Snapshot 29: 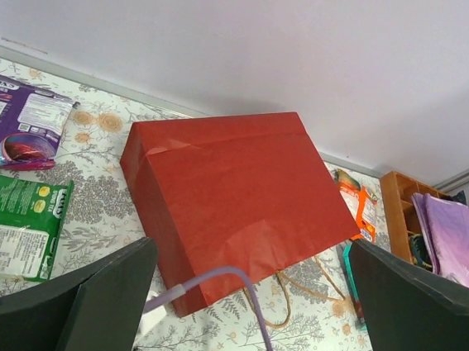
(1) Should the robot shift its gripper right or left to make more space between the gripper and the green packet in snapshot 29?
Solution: right
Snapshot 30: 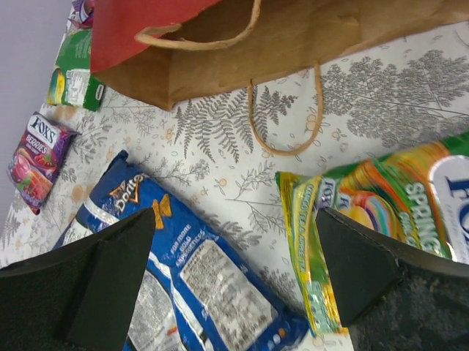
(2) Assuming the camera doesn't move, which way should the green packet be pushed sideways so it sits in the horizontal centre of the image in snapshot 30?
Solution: right
